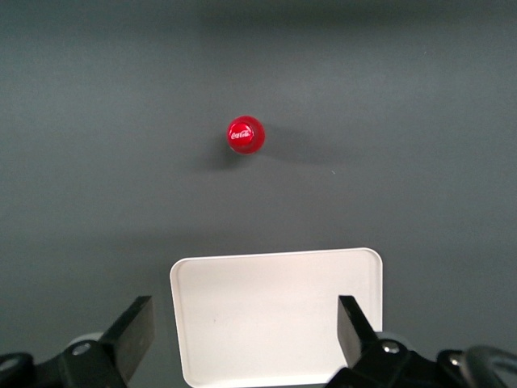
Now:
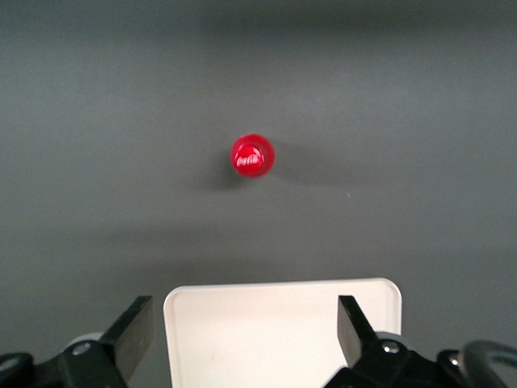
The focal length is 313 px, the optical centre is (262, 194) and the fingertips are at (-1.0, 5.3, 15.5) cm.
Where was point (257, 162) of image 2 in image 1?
[248, 135]
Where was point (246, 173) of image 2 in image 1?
[239, 147]
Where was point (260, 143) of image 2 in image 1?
[251, 122]
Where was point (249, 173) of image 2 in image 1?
[241, 147]
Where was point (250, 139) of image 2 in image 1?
[243, 119]
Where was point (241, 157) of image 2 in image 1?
[235, 132]
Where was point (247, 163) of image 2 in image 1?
[239, 137]
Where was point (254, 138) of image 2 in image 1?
[246, 118]
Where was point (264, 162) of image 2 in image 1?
[254, 137]
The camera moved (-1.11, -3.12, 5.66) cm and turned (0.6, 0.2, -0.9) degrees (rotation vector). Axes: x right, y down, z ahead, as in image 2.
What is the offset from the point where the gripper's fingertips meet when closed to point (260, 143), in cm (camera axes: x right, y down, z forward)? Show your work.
Match in image 1: (251, 122)
Lens distortion: small
Without the rotation = (251, 122) rotated by (-0.6, -0.2, 0.9) degrees = (251, 125)
Parallax in y = 125 − 143 = -18 px
Pixels from centre = 125 − 194 = -69 px
Depth = (focal length × move down − pixels from centre × move ahead) ÷ parallax = (313 × (-3.12) − (-69) × 5.66) ÷ (-18) = (-976.56 − (-390.54)) ÷ (-18) = -586.02 ÷ (-18) = 32.6 cm
Right of the camera = (x − centre x) × depth ÷ focal length = (260 − 262) × 32.6 ÷ 313 = -0.2 cm
Down from the camera = (y − centre y) × depth ÷ focal length = (143 − 194) × 32.6 ÷ 313 = -5.3 cm
From the fingertips = (right, down, depth) − fingertips = (-0.2, -5.3, 32.6) − (-1.0, 5.3, 15.5) = (0.8, -10.6, 17.1) cm
Would closing now pinch that exact spot? no
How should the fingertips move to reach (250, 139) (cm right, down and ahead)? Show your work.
Match in image 1: (243, 119)
Lens distortion: small
Without the rotation = (243, 119) rotated by (-0.6, -0.2, 0.9) degrees = (243, 122)
Parallax in y = 122 − 139 = -17 px
Pixels from centre = 122 − 194 = -72 px
Depth = (focal length × move down − pixels from centre × move ahead) ÷ parallax = (313 × (-3.12) − (-72) × 5.66) ÷ (-17) = (-976.56 − (-407.52)) ÷ (-17) = -569.04 ÷ (-17) = 33.5 cm
Right of the camera = (x − centre x) × depth ÷ focal length = (250 − 262) × 33.5 ÷ 313 = -1.3 cm
Down from the camera = (y − centre y) × depth ÷ focal length = (139 − 194) × 33.5 ÷ 313 = -5.9 cm
From the fingertips = (right, down, depth) − fingertips = (-1.3, -5.9, 33.5) − (-1.0, 5.3, 15.5) = (-0.3, -11.2, 18.0) cm
Would closing now pinch that exact spot? no
